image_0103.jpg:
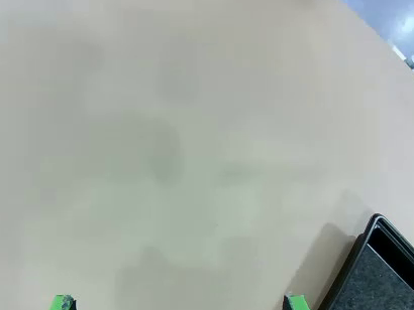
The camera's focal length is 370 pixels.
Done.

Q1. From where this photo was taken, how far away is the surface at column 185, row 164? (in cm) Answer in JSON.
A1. {"value_cm": 26.6}

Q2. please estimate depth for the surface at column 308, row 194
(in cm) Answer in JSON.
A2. {"value_cm": 28.7}

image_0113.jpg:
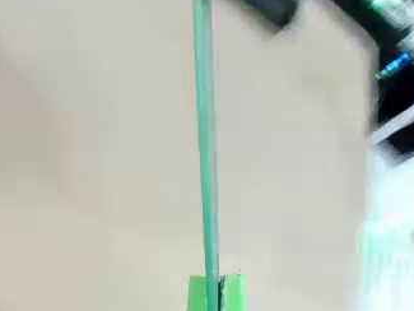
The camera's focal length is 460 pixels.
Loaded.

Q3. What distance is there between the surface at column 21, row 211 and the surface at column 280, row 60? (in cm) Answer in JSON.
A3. {"value_cm": 46.9}

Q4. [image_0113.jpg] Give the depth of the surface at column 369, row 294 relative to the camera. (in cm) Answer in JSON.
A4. {"value_cm": 75.9}

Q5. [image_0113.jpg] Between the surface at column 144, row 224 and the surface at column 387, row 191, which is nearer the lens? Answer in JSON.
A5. {"value": "surface at column 144, row 224"}

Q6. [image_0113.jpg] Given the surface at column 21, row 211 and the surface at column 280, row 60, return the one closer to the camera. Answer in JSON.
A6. {"value": "surface at column 21, row 211"}

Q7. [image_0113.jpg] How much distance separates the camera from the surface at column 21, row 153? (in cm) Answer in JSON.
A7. {"value_cm": 35.9}

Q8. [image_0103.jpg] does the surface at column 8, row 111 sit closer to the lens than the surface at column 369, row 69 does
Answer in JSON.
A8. {"value": true}

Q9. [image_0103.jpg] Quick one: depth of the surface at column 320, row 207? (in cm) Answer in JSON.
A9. {"value_cm": 28.7}

